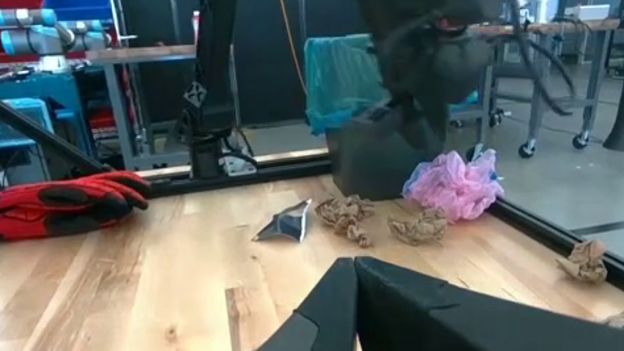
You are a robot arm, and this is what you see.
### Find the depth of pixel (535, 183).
2769 millimetres.

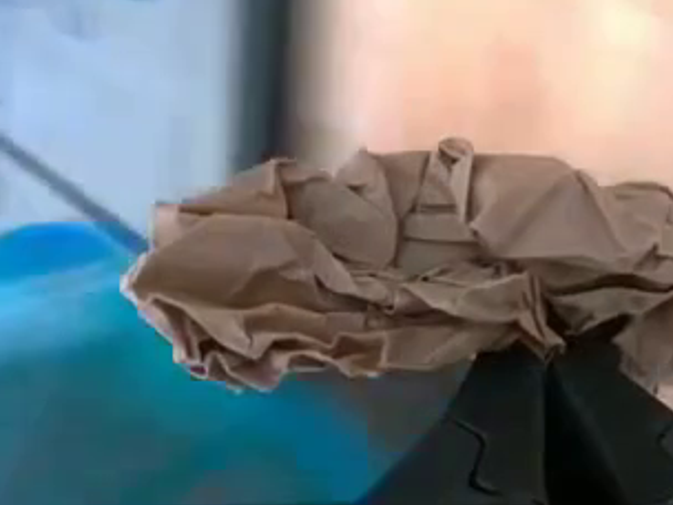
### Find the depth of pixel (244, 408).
190 millimetres.

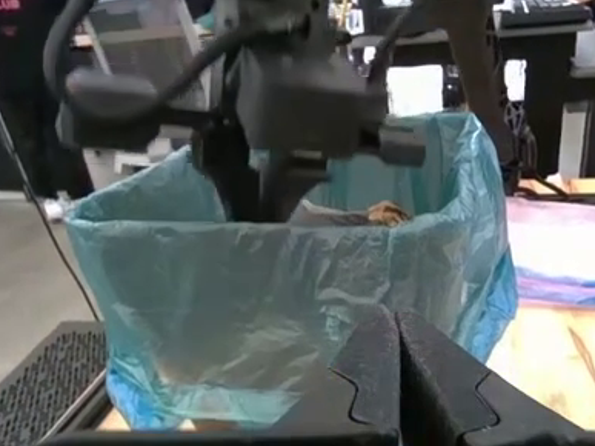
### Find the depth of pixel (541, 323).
479 millimetres.

